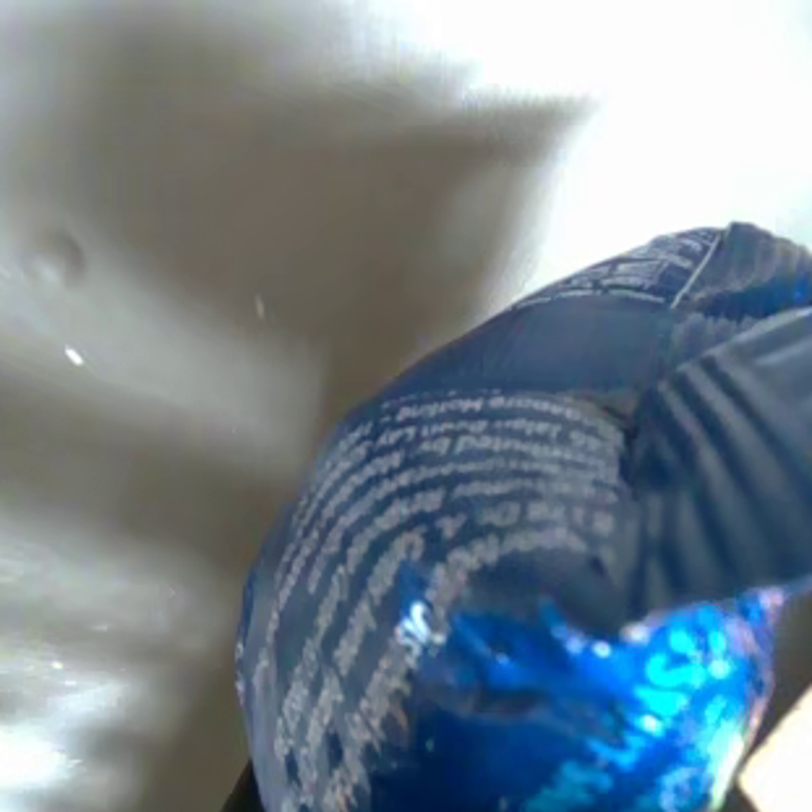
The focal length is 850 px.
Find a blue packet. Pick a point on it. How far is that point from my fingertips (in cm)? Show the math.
Where the fingertips would meet: pixel (394, 772), depth ≈ 9.5 cm
Blue packet: pixel (656, 458), depth ≈ 6.0 cm
Forward = object depth - fingertip depth = 6.0 - 9.5 = -3.5 cm
Right of the fingertips ≈ 1.9 cm
Down from the fingertips ≈ -3.5 cm
Distance = √(forward² + right² + down²) = √((-3.5)² + 1.9² + (-3.5)²) = 5.3 cm
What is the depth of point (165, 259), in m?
0.10
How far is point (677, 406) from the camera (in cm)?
6.3
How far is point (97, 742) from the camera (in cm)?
12.9
